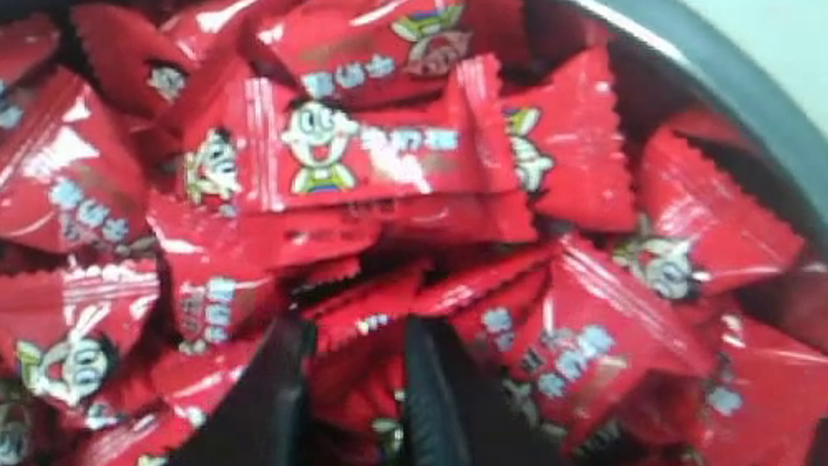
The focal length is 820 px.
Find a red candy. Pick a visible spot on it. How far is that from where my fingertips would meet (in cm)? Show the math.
Where the fingertips would meet: pixel (362, 374), depth ~ 12.0 cm
Red candy: pixel (63, 329), depth ~ 13.8 cm
Ahead = object depth - fingertip depth = 13.8 - 12.0 = 1.8 cm
Right of the fingertips ~ -5.0 cm
Down from the fingertips ~ -0.3 cm
Total distance = sqrt(ahead**2 + right**2 + down**2) = sqrt(1.8**2 + (-5.0)**2 + (-0.3)**2) = 5.3 cm
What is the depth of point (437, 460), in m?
0.087
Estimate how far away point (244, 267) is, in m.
0.135
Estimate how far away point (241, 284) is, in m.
0.136
